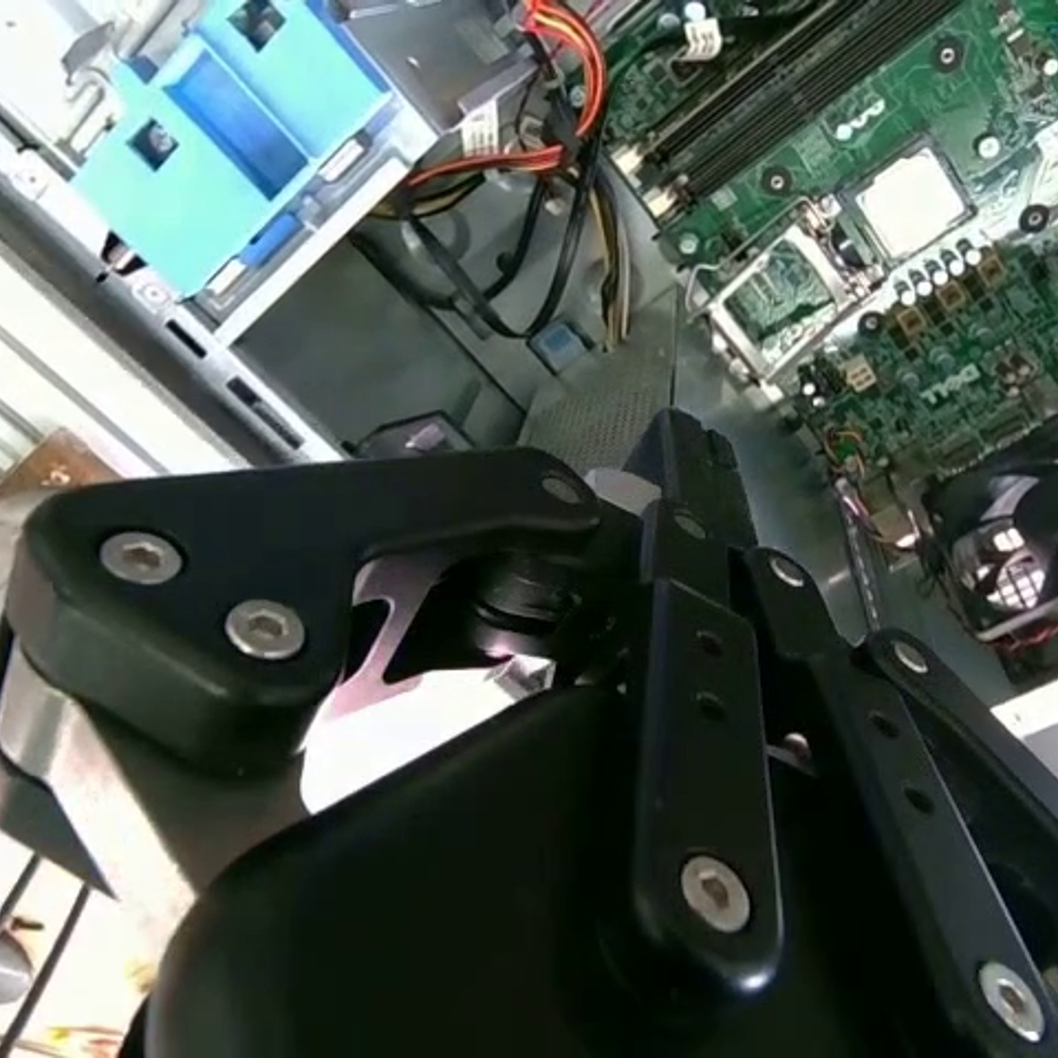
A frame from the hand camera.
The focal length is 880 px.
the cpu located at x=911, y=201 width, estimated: 34 mm
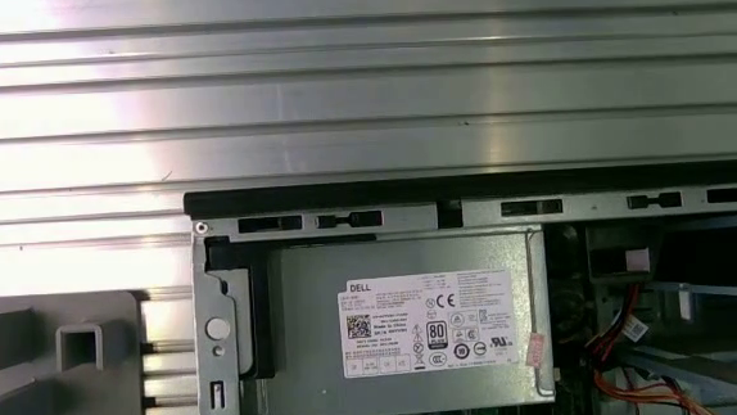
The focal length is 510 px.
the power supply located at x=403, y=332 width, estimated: 79 mm
